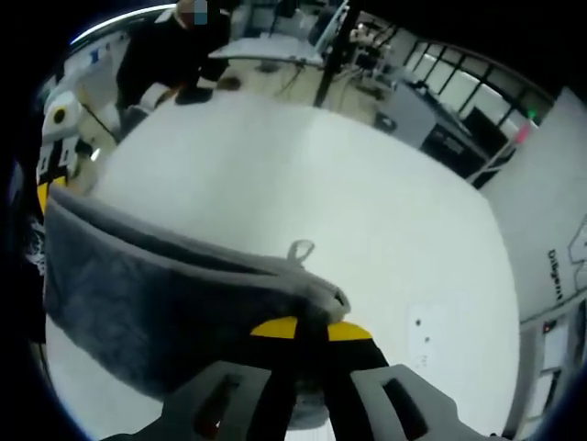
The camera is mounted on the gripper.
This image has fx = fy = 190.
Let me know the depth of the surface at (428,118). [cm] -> 141.3 centimetres
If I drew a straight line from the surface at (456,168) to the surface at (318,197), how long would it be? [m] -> 2.354 metres
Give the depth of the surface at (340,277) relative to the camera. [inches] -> 8.9 inches
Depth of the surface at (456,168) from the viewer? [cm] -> 169.9 centimetres
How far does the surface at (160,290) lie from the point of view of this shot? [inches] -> 5.3 inches
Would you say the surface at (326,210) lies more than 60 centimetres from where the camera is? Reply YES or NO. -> NO
